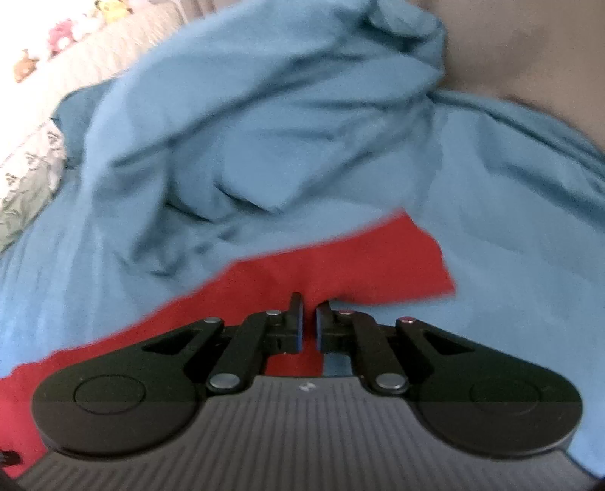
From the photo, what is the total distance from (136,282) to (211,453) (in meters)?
0.215

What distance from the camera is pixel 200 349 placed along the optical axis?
7.0 cm

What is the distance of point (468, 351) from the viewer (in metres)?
0.066

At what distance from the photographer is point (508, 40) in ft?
0.935

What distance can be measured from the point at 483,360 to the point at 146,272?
0.244 m

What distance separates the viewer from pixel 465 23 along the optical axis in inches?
12.99

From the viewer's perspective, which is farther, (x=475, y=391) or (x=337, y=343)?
(x=337, y=343)

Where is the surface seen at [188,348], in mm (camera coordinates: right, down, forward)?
(-33, 30, 70)

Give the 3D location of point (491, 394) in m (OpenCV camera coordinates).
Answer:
(0.041, 0.035, 0.046)

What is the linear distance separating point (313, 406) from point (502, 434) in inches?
1.57

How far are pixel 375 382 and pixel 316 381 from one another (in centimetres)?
1.4

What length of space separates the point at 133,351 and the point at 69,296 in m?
0.260

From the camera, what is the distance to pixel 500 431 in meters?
0.035

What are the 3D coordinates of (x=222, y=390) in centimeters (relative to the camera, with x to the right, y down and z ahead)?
(-1.9, 3.4, 5.5)

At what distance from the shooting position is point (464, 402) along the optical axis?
1.80 inches

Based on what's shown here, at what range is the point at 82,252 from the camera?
0.268 metres

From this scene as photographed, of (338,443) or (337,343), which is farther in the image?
(337,343)

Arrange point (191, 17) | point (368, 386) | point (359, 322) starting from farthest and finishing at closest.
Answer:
1. point (191, 17)
2. point (359, 322)
3. point (368, 386)

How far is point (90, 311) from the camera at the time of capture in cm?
19.2

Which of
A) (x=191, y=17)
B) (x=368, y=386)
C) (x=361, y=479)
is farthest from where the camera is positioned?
(x=191, y=17)

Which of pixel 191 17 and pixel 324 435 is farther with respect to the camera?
pixel 191 17

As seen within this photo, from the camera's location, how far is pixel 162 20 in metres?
0.875
